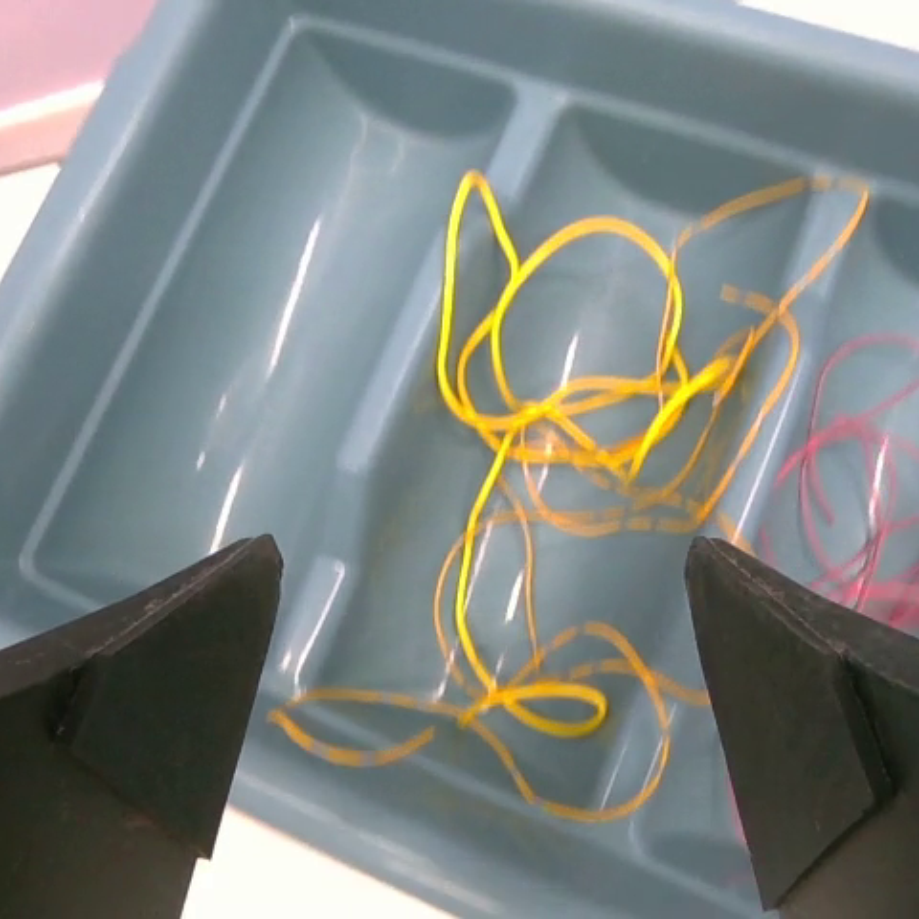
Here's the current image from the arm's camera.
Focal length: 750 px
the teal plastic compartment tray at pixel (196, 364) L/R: left
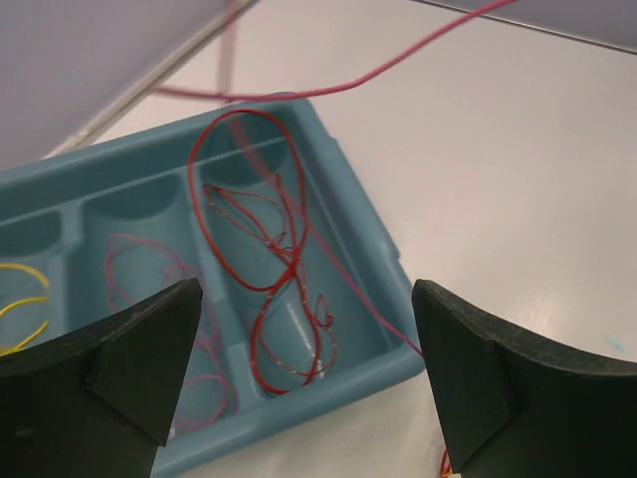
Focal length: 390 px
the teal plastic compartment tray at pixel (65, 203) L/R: left
